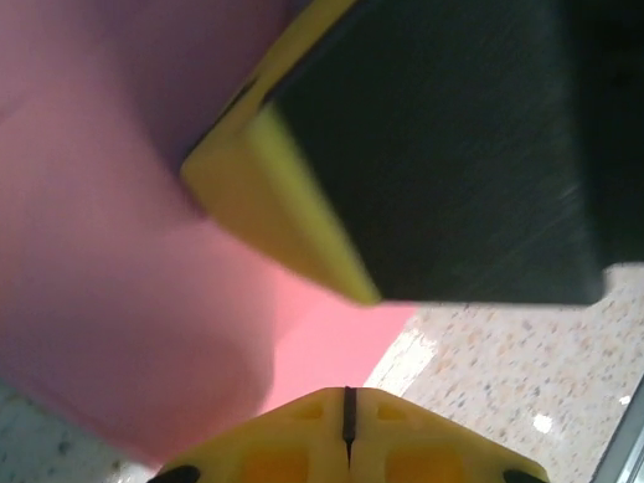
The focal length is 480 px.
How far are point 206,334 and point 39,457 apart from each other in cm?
3.4

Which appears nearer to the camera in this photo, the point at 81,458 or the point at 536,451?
the point at 81,458

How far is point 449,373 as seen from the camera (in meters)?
0.149

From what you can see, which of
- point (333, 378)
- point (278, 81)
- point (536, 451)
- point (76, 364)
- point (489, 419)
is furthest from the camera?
point (536, 451)

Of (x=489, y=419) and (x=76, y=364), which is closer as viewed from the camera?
(x=76, y=364)

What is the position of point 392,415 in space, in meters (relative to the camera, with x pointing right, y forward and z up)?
(0.012, 0.079, -0.029)

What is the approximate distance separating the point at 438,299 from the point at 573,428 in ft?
0.585

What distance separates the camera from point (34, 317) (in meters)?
0.082

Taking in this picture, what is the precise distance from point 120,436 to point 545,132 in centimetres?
8.9

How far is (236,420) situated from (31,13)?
8.5 centimetres

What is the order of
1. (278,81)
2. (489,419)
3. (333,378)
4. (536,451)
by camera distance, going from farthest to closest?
(536,451)
(489,419)
(333,378)
(278,81)

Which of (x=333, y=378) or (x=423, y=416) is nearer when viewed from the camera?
(x=423, y=416)

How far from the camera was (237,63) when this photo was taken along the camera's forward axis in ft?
0.316

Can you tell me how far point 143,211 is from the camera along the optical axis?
0.294 ft

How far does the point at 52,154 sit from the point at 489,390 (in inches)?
5.77

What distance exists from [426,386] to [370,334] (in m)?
0.031

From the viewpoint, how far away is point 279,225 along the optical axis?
72 millimetres

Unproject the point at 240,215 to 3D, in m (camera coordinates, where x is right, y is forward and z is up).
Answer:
(-0.014, 0.081, 0.004)

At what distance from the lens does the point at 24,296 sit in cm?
8.0

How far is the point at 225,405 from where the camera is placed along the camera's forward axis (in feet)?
0.343

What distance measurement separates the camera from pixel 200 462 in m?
0.065

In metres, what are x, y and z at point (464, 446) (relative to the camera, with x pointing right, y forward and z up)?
(0.020, 0.067, -0.029)

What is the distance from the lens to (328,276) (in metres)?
0.074
